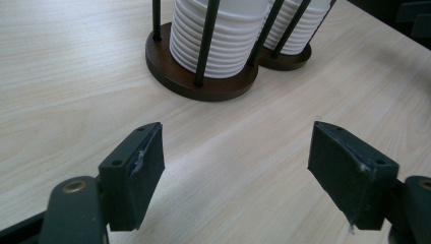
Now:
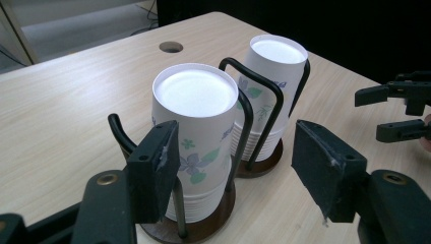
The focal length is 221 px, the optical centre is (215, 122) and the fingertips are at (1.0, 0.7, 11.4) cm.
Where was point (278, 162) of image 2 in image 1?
[305, 62]
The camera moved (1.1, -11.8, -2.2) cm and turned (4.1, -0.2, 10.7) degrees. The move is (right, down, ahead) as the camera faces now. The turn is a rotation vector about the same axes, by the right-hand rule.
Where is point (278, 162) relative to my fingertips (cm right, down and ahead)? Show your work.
In image 1: (305, 62)
Lens distortion: small
Corrected for the turn = (305, 62) rotated by (-4.1, 0.2, -10.7) degrees = (293, 63)
Shift in y = 63 - 162 = -99 px
Pixels from centre = 63 - 122 = -59 px
Depth = (focal length * move down - pixels from centre * move ahead) / shift = (221 * (-11.8) - (-59) * (-2.2)) / (-99) = (-2607.8 - 129.8) / (-99) = -2737.6 / (-99) = 27.7 cm
Right of the camera = (x - centre x) * depth / focal length = (278 - 215) * 27.7 / 221 = 7.9 cm
Down from the camera = (y - centre y) * depth / focal length = (162 - 122) * 27.7 / 221 = 5.0 cm
From the fingertips = (right, down, depth) - fingertips = (7.9, 5.0, 27.7) - (1.0, 0.7, 11.4) = (6.9, 4.3, 16.3) cm
Is that point where the fingertips would close? no
